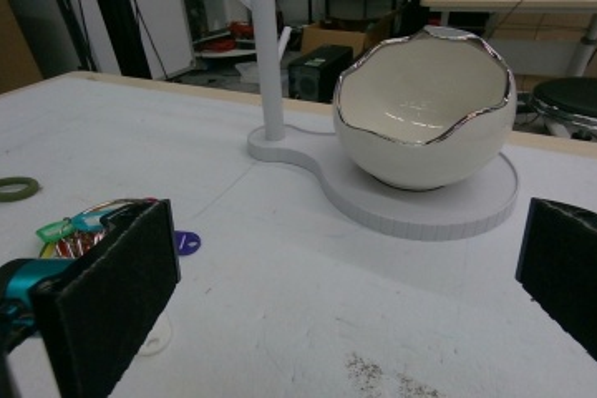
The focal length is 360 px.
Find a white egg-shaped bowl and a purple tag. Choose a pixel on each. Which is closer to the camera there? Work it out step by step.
White egg-shaped bowl: pixel (423, 98), depth ≈ 31.6 cm
Purple tag: pixel (188, 239), depth ≈ 26.6 cm
Depths: 26.6 < 31.6
Closer: purple tag
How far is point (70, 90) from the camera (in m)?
0.557
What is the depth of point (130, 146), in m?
0.397
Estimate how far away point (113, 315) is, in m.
0.062
